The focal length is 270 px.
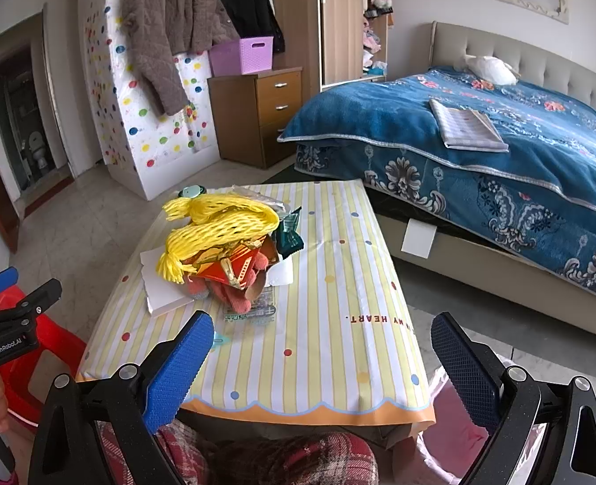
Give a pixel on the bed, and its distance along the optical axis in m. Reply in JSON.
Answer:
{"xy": [539, 160], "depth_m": 0.385}

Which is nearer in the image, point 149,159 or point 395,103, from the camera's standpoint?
point 395,103

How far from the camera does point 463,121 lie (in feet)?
1.80

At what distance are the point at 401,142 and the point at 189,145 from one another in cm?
143.6

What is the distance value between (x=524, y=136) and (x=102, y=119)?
7.089 ft

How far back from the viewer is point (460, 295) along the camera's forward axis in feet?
2.66

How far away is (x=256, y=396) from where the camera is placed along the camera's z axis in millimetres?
258

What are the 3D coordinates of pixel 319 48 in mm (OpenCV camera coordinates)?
(104, -1145, 1314)

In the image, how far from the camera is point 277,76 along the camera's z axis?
4.408ft

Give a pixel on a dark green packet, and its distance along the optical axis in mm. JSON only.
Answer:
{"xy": [289, 235], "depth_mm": 354}

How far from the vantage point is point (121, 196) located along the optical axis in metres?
1.60

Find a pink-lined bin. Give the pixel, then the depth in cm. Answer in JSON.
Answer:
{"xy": [450, 435], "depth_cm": 37.7}

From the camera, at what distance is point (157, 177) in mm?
1471

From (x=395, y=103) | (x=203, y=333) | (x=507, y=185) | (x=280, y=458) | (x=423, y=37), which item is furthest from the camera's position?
(x=423, y=37)

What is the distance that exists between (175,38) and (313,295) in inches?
58.98

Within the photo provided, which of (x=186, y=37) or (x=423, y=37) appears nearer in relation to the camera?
(x=186, y=37)

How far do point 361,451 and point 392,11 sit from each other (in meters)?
2.69

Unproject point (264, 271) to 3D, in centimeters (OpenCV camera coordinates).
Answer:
(-4.2, 3.6, 33.9)

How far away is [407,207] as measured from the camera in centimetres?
66.9

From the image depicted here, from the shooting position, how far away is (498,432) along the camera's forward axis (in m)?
0.04
